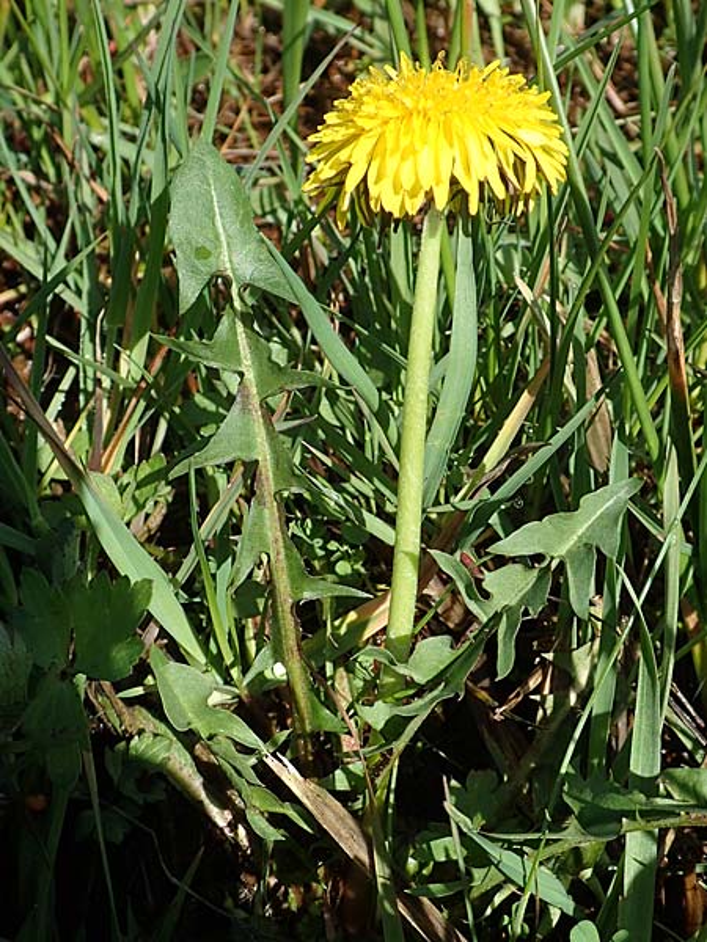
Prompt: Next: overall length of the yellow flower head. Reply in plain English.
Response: Around 3.7 centimeters, longest side.

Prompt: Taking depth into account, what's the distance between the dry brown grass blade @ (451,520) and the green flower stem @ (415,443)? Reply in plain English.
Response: Best guess: 3.8 centimeters.

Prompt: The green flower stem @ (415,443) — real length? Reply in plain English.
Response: Approximately 7.1 centimeters.

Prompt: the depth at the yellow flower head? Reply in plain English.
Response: 25.4 centimeters, roughly.

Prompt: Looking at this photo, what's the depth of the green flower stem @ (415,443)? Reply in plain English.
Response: It's 27.4 centimeters away.

